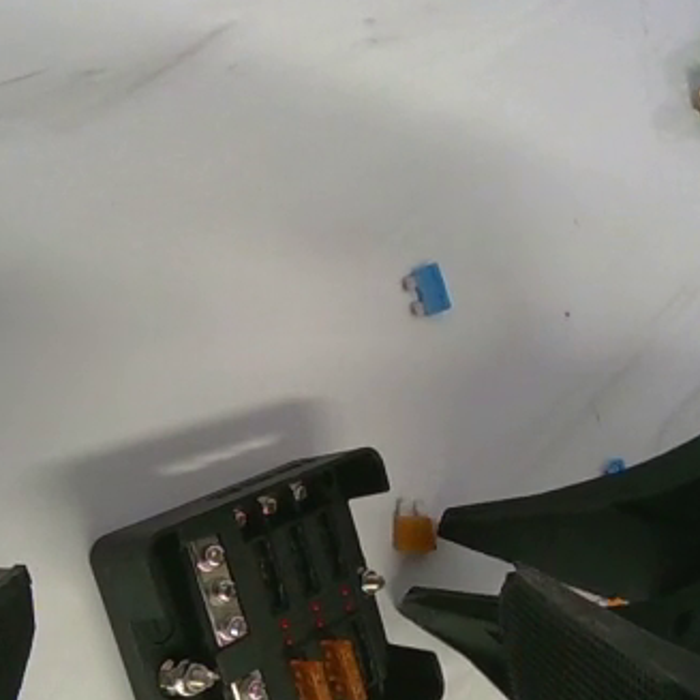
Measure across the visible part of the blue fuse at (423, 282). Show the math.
True span ≈ 2.0 cm
Endpoints: (418, 265), (434, 314)
Apparent span = √((434 − 418)² + (314 − 265)²) = 52 px
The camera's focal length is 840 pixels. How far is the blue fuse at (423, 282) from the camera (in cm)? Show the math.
Depth = focal length × true span ÷ apparent span = 840 × 2.0 ÷ 52 = 32.3 cm
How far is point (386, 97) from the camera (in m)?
0.324
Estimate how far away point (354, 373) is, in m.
0.299
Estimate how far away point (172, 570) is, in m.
0.222
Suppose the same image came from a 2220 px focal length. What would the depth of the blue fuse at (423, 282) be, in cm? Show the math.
Depth = focal length × true span ÷ apparent span = 2220 × 2.0 ÷ 52 = 85.4 cm
